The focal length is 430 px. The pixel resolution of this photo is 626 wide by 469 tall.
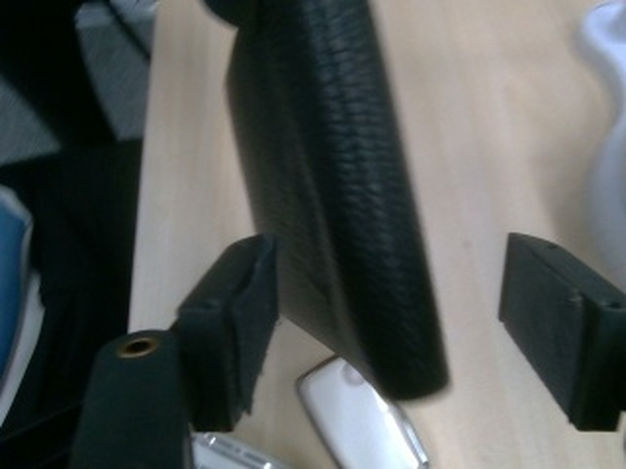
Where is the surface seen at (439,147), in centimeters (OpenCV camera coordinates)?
(8.0, -5.5, 26.4)

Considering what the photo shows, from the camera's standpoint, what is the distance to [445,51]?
0.293m

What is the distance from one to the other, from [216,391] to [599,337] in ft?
0.209

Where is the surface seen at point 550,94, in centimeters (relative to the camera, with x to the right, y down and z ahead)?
(16.1, -9.5, 27.3)

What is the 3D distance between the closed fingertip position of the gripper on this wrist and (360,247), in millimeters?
14

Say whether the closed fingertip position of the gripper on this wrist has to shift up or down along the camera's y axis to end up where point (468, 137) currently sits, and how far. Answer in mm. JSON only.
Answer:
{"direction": "up", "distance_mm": 69}

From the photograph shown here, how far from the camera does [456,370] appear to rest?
21.1 cm

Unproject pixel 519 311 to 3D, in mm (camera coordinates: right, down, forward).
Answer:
(48, 18, 94)

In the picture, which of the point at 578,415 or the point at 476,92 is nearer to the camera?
the point at 578,415

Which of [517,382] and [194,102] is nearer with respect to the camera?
[517,382]

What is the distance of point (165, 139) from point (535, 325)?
254 millimetres

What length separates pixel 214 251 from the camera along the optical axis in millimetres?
249

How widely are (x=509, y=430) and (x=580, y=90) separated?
225 millimetres

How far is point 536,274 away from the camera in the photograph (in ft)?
0.277

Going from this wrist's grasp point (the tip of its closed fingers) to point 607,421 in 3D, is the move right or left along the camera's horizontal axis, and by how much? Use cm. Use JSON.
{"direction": "right", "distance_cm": 3.3}

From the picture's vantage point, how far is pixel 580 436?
19.3 centimetres

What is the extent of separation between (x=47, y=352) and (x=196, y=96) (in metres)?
0.187

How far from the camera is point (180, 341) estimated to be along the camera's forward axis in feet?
0.228

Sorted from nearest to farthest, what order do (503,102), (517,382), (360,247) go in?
(360,247) < (517,382) < (503,102)

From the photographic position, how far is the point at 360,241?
10.0 centimetres

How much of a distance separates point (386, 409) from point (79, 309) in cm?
20.7

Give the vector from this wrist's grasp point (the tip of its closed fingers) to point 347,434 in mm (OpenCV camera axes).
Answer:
(-3, 85, 81)

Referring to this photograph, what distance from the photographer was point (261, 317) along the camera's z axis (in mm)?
86

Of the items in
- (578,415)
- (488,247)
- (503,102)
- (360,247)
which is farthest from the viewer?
(503,102)

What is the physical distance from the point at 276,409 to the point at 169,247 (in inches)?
4.33

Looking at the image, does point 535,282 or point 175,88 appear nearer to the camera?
point 535,282

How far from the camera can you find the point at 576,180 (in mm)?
247
